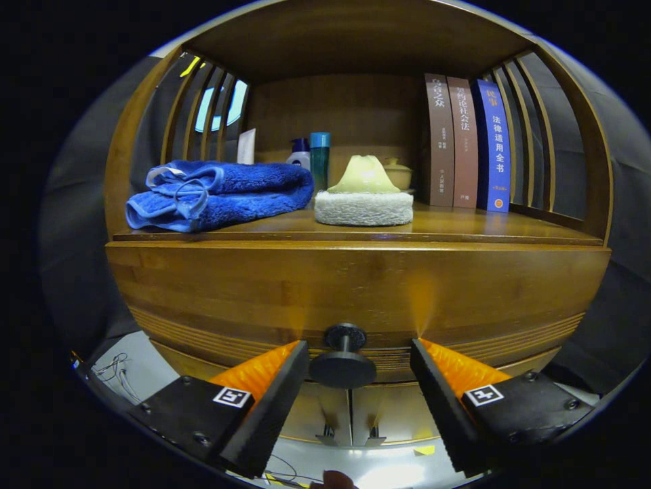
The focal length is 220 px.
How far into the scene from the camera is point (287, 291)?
122 mm

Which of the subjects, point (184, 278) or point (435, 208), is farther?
point (435, 208)

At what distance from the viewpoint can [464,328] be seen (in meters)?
0.114

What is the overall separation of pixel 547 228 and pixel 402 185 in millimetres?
247

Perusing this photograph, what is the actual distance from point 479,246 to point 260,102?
554 millimetres

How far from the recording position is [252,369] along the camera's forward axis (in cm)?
9.8

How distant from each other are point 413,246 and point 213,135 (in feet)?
1.365

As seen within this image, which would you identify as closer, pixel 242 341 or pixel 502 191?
pixel 242 341

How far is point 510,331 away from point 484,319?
1.43 inches

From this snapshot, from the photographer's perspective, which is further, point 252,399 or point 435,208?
point 435,208

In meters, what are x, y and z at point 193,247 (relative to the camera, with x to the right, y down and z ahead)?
(-0.085, 0.001, 0.124)

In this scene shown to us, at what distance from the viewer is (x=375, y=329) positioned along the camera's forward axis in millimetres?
122

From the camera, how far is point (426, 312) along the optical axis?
0.114 metres

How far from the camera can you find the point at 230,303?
132mm

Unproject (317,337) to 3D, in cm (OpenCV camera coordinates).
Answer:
(-0.7, 6.7, 12.9)

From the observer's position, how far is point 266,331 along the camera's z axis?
0.134 meters

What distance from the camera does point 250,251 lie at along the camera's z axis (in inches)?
4.63

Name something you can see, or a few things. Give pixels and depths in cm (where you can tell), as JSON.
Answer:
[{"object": "countertop", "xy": [478, 227]}, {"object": "folded blue towel", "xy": [221, 193]}, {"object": "small lidded pot", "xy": [397, 173], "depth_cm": 33.5}]
